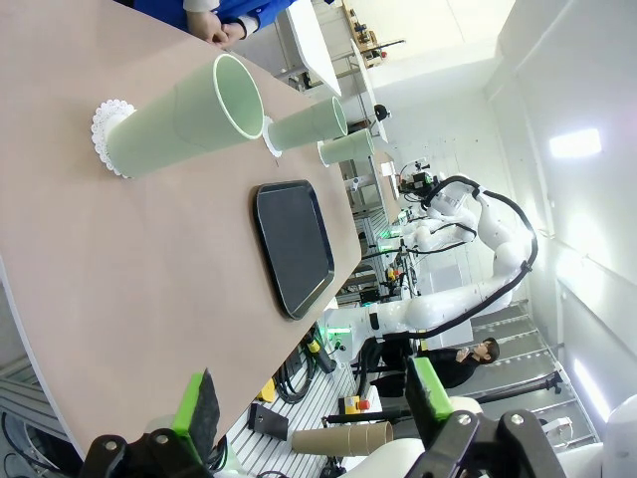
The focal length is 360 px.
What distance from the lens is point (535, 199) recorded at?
13.164 ft

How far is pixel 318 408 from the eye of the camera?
1.025 m

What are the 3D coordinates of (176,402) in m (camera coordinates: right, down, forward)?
(-0.157, 0.178, 0.356)

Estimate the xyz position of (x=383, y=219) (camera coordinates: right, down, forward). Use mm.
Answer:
(543, -193, 2909)

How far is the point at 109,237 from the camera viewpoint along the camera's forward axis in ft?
1.062

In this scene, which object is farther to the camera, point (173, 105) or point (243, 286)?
point (243, 286)

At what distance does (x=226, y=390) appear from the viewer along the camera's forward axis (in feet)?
1.455

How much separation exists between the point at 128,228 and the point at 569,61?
11.640 ft

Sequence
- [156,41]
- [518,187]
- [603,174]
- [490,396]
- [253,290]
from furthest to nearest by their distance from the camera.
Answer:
1. [518,187]
2. [490,396]
3. [603,174]
4. [253,290]
5. [156,41]

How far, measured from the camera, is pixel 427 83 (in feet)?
13.582

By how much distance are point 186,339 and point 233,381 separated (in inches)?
4.15

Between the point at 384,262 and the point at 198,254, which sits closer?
the point at 198,254

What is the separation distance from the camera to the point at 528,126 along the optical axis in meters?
3.582

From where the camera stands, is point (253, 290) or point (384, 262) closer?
point (253, 290)

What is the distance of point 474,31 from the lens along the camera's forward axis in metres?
4.084

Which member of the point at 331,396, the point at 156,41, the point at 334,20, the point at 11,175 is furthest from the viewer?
the point at 334,20

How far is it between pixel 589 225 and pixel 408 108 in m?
3.101

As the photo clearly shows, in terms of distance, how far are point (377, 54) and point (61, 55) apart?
473.5 cm

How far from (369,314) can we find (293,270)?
0.542 meters

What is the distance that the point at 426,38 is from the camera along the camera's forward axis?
4.275 m

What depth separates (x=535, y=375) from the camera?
141.73 inches

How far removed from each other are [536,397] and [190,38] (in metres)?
4.246

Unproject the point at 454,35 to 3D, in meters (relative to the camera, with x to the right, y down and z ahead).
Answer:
(1.904, -2.882, 4.184)
